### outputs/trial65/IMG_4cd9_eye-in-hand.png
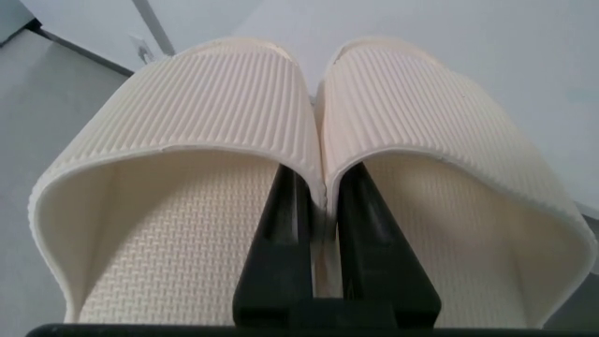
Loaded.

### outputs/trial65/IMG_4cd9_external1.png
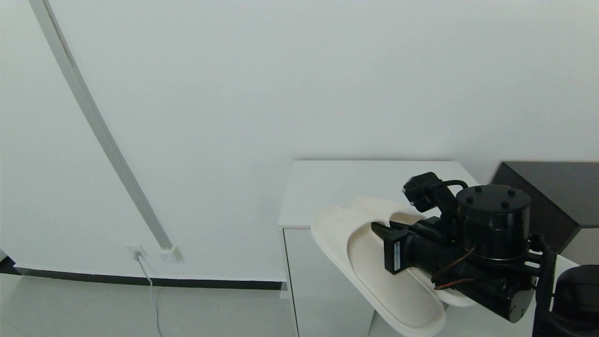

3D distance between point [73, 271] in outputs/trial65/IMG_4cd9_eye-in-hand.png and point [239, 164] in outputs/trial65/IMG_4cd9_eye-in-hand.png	10.5 cm
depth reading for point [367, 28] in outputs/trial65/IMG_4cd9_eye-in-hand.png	37.8 cm
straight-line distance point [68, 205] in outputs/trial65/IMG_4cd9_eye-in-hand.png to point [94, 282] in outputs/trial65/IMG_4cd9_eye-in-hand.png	4.2 cm
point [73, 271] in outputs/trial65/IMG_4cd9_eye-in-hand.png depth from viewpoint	15.9 cm
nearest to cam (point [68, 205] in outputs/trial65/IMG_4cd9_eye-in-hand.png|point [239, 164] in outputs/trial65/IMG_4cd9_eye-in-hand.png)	Point [68, 205] in outputs/trial65/IMG_4cd9_eye-in-hand.png
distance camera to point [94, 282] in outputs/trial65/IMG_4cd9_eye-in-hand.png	15.6 cm
